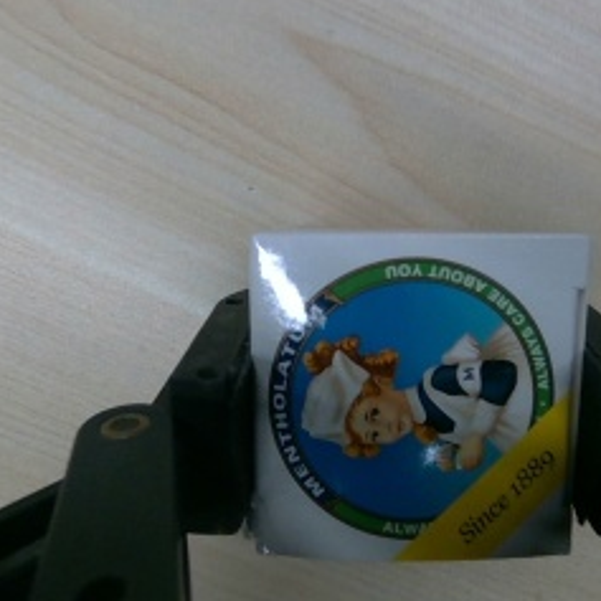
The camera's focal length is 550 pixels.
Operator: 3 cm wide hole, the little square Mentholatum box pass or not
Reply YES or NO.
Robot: NO.
